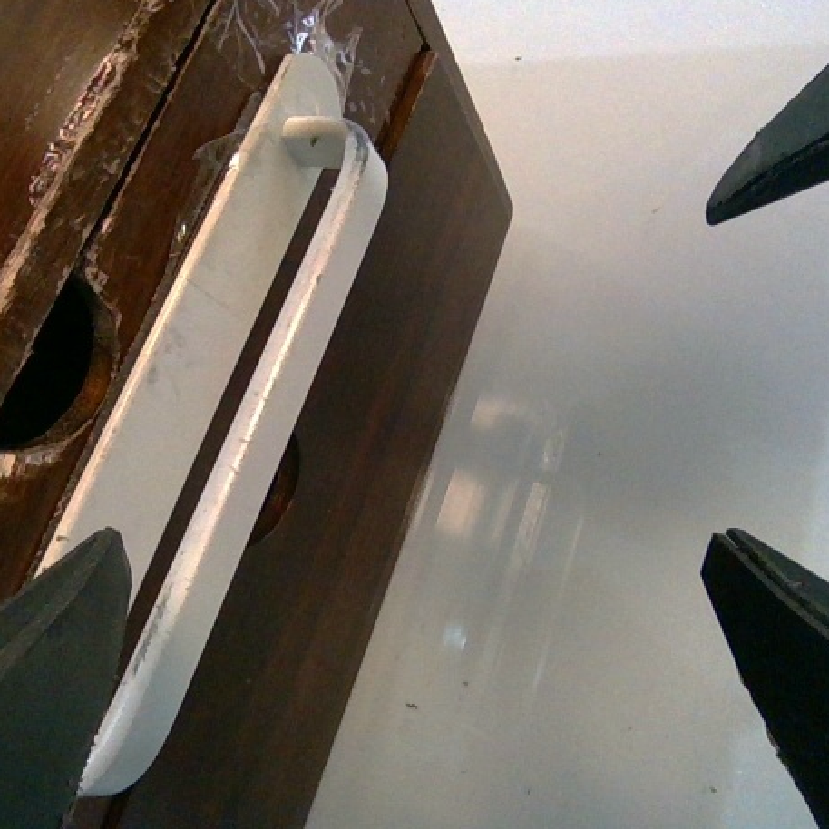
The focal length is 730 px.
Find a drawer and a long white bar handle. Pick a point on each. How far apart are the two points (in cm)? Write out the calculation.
Drawer: at (156, 231), depth: about 16.6 cm
Long white bar handle: at (242, 412), depth: about 15.6 cm
Difference in the image plane: about 4.7 cm
Depth difference = 16.6 - 15.6 = 1.0 cm
Straight-line distance = sqrt(difference in the image plane^2 + depth difference^2) = sqrt(4.7^2 + 1.0^2) = 4.8 cm
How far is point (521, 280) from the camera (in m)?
0.34
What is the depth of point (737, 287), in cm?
29.4
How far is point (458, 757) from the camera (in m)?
0.27
